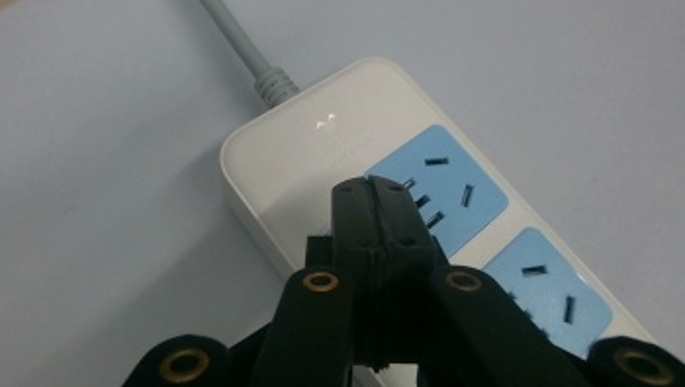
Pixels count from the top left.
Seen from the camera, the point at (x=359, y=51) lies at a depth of 17.8 cm.
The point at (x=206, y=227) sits 14.0 cm from the camera.
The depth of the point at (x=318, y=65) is 17.2 cm.
